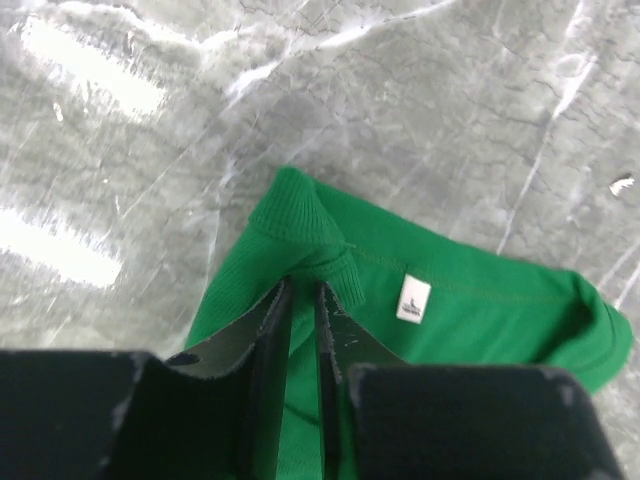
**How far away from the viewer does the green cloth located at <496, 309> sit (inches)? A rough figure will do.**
Roughly 7 in

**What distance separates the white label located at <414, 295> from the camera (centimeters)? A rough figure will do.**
Roughly 18 cm

